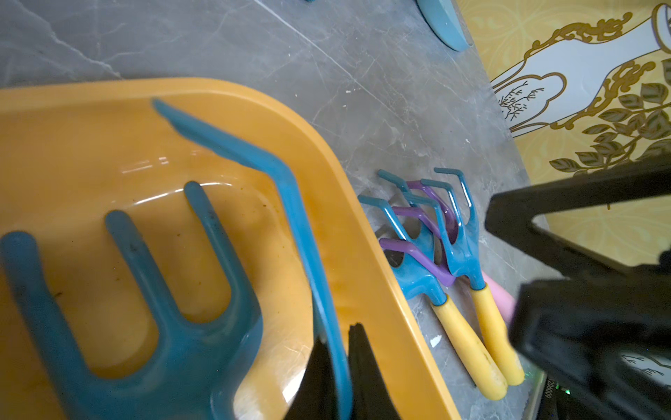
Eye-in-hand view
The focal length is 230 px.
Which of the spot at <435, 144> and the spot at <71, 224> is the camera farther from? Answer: the spot at <435, 144>
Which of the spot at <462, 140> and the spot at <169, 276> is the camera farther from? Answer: the spot at <462, 140>
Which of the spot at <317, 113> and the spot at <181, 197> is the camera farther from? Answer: the spot at <317, 113>
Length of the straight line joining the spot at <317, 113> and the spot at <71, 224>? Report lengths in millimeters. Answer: 158mm
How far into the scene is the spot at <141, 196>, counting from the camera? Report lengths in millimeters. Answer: 116mm
